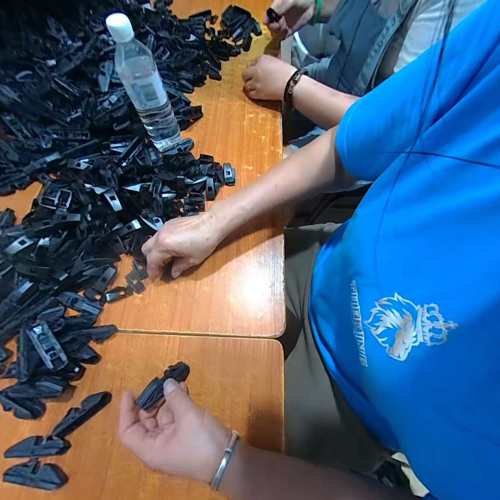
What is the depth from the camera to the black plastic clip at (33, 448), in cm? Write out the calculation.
Opposite edges: (8, 448), (70, 445)
True size across the line of sight: about 8.2 cm
Size in the image = sqrt((70 - 8)^2 + (448 - 445)^2) = 62 px
Focal length: about 230 px
Depth = focal length * true size / size in the image = 230 * 8.2 / 62 = 30.4 cm
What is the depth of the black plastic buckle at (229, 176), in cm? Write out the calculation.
Opposite edges: (228, 163), (230, 186)
True size across the line of sight: about 4.7 cm
Size in the image = sqrt((230 - 228)^2 + (186 - 163)^2) = 23 px
Depth = focal length * true size / size in the image = 230 * 4.7 / 23 = 47.0 cm
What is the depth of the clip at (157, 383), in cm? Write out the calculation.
Opposite edges: (137, 407), (187, 364)
True size across the line of sight: about 8.9 cm
Size in the image = sqrt((187 - 137)^2 + (407 - 364)^2) = 66 px
Depth = focal length * true size / size in the image = 230 * 8.9 / 66 = 31.0 cm
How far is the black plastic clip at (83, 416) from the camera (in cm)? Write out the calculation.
Opposite edges: (51, 435), (108, 391)
True size across the line of sight: about 9.8 cm
Size in the image = sqrt((108 - 51)^2 + (435 - 391)^2) = 72 px
Depth = focal length * true size / size in the image = 230 * 9.8 / 72 = 31.3 cm
